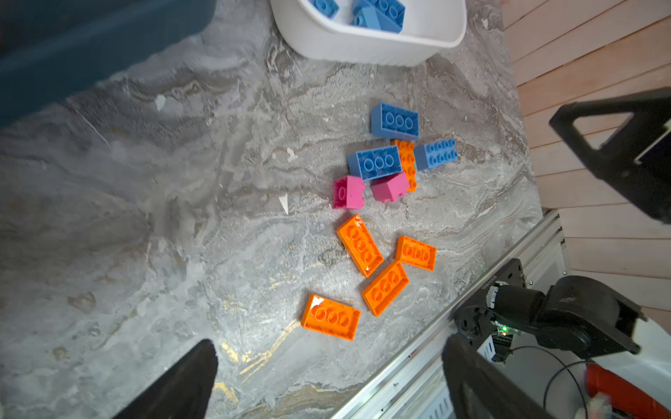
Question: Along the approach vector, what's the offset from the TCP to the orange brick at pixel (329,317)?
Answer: around 123 mm

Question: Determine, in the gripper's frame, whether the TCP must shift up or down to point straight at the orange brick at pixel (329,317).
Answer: down

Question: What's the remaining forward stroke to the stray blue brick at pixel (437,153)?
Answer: around 271 mm

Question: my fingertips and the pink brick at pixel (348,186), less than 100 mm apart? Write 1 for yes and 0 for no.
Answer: 0

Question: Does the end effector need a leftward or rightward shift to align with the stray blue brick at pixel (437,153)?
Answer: right

